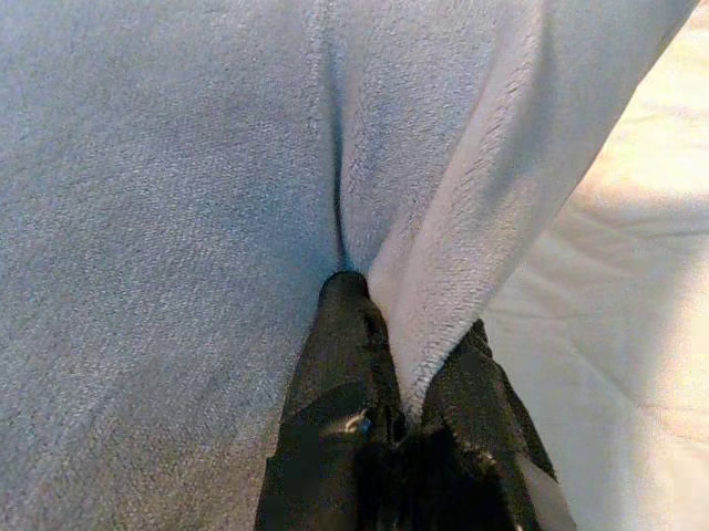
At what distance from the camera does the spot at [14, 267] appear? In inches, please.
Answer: about 3.0 in
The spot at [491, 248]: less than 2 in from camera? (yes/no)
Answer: no
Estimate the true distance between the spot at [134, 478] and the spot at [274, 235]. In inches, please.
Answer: about 1.9 in
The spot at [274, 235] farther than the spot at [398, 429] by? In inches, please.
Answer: about 1.1 in
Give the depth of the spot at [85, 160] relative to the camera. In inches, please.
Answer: about 3.3 in
